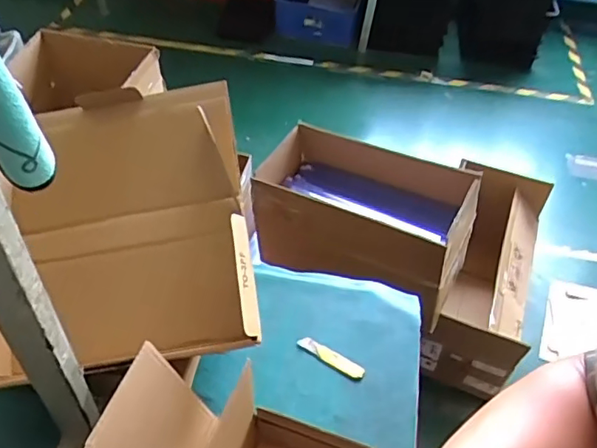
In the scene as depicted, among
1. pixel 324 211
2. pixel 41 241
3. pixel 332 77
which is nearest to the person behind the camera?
pixel 41 241

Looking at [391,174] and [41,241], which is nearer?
[41,241]

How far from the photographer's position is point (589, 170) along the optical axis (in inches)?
104.30

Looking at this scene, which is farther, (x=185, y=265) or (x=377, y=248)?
(x=377, y=248)

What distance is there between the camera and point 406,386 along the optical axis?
0.818 m

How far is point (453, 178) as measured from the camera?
1.332m

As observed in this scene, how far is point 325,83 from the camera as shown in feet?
8.519

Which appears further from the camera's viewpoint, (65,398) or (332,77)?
(332,77)

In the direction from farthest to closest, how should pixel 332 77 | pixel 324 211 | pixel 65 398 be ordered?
pixel 332 77 → pixel 324 211 → pixel 65 398

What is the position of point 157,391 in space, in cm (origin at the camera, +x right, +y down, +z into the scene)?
(-15.5, 18.3, 61.5)

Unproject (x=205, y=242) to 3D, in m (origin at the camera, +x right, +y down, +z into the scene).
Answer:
(-0.122, 0.024, 0.740)

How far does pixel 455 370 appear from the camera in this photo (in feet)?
5.115

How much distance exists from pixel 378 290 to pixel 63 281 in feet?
1.610

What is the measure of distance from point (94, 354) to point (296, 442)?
0.958ft

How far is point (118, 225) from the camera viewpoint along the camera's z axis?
2.476ft

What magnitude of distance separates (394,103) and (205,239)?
2109mm

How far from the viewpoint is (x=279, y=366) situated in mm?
836

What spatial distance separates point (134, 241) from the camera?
74.7 centimetres

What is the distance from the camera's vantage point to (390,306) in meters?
0.928

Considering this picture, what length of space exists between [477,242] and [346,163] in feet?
2.171

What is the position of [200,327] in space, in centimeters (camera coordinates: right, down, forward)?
(-13.3, 14.1, 76.2)

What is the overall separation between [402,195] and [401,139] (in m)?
1.319

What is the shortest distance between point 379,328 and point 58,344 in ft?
1.597
